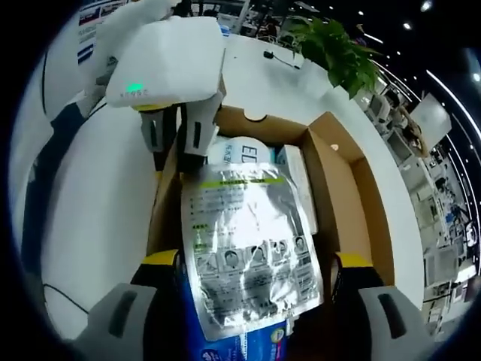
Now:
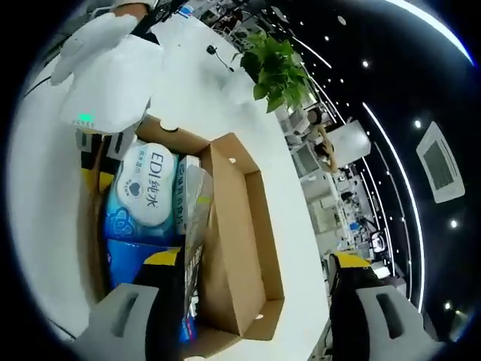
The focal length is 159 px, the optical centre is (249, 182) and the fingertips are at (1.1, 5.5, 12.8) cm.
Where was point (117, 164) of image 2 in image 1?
[200, 161]
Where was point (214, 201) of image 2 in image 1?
[328, 193]
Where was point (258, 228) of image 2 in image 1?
[371, 222]
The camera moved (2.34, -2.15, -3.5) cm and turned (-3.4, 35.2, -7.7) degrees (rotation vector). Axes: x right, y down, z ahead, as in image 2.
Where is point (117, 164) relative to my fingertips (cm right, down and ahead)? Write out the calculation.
Match in image 1: (200, 161)
Lens distortion: too large to triangulate
Estimated depth ≈ 13.5 cm
Right of the camera ≈ -15.3 cm
Down from the camera ≈ -2.1 cm
From the fingertips = (right, down, depth) - fingertips = (-15.3, -2.1, 13.5) - (1.1, 5.5, 12.8) = (-16.4, -7.6, 0.7) cm
If I closed now, would that point be between the fingertips? no
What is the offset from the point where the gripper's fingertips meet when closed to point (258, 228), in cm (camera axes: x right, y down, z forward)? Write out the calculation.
Match in image 1: (371, 222)
Lens distortion: too large to triangulate
Estimated depth ≈ 31.8 cm
Right of the camera = (x - centre x) * depth / focal length = (258 - 249) * 31.8 / 159 = 1.8 cm
Down from the camera = (y - centre y) * depth / focal length = (228 - 182) * 31.8 / 159 = 9.2 cm
From the fingertips = (right, down, depth) - fingertips = (1.8, 9.2, 31.8) - (1.1, 5.5, 12.8) = (0.7, 3.7, 19.0) cm
If I closed now, would that point be between the fingertips? no
